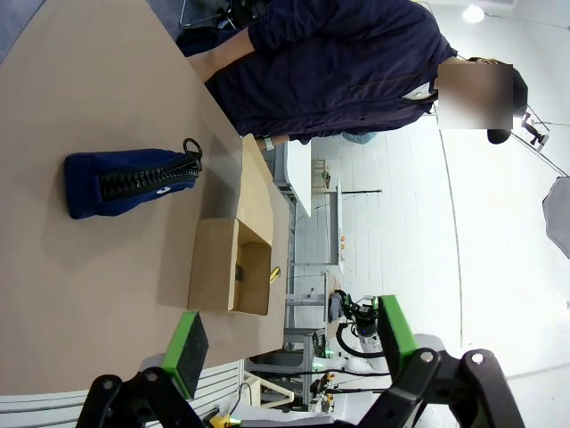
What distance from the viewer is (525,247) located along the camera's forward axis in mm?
3617

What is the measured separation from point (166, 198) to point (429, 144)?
4741 millimetres

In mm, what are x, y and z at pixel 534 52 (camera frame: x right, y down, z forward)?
(4008, -2690, 3579)

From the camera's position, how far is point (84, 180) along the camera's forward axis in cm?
29.8

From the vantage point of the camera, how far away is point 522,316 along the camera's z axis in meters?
3.36

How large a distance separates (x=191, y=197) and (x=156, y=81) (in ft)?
0.76

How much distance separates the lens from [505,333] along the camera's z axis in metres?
3.40

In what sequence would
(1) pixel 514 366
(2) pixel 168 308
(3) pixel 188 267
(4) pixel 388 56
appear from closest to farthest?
(2) pixel 168 308, (3) pixel 188 267, (4) pixel 388 56, (1) pixel 514 366

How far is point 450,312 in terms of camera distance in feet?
12.43

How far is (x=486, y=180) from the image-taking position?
159.27 inches

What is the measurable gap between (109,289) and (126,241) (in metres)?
0.08

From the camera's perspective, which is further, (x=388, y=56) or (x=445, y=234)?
(x=445, y=234)

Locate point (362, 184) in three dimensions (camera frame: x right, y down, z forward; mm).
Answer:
(1139, -519, 4706)

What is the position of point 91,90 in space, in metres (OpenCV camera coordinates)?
(-0.256, -0.169, 0.347)

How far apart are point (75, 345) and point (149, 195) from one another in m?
0.21

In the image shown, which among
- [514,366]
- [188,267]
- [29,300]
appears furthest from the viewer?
[514,366]

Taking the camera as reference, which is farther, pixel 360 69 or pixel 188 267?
pixel 360 69

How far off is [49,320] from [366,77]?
0.80m

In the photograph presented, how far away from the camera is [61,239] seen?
1.020 feet

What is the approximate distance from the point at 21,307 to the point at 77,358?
0.11 meters

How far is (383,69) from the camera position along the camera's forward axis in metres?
0.71

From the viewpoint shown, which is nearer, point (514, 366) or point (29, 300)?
point (29, 300)

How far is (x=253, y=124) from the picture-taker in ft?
2.89
